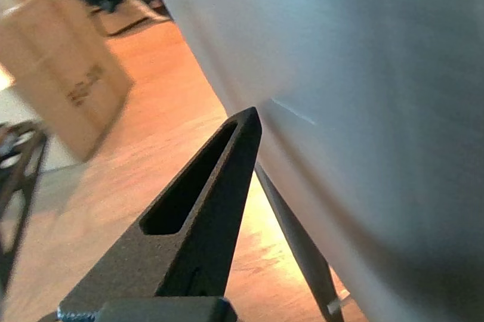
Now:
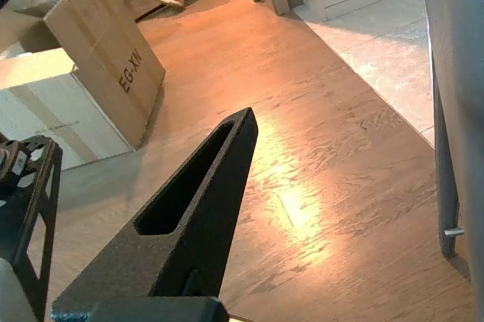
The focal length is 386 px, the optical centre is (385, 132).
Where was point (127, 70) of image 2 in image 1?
[82, 83]
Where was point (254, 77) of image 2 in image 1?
[212, 94]
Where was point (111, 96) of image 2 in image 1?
[57, 110]
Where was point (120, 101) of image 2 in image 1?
[69, 115]
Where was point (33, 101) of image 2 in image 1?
out of view
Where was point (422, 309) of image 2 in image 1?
out of view
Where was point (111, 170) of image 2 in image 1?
[53, 182]
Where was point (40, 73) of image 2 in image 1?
out of view
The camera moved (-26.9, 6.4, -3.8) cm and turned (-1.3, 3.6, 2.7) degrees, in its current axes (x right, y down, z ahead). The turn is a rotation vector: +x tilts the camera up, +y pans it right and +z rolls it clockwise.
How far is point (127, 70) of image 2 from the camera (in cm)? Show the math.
In image 1: (82, 83)
Lens distortion: too large to triangulate
Depth by eye ≈ 129.0 cm
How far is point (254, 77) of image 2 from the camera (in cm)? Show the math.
In image 1: (212, 94)
Lens distortion: small
Without the rotation = (212, 94) rotated by (1.3, -3.6, -2.7) degrees = (180, 93)
Parallax in x = 180 - 254 = -74 px
Pixels from centre = 180 - 385 = -205 px
Depth = (focal length × move right - pixels from centre × move ahead) / parallax = (386 × (-26.9) - (-205) × (-3.8)) / (-74) = (-10383.4 - 779) / (-74) = -11162.4 / (-74) = 150.8 cm
